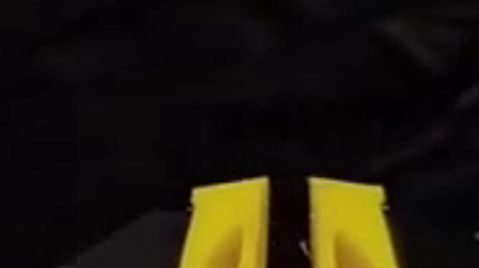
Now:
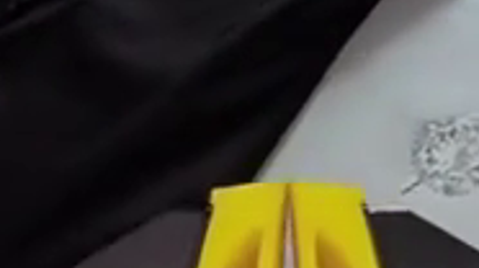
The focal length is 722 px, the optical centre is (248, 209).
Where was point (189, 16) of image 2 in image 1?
out of view
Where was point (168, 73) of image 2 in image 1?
out of view
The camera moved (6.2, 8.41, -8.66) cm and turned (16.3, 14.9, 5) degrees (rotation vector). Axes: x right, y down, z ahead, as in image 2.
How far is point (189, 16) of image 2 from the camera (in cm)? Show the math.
Match in image 1: out of view, so can't triangulate
Depth ≈ 28.9 cm
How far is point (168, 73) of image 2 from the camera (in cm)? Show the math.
Match in image 1: out of view, so can't triangulate
Depth ≈ 28.2 cm
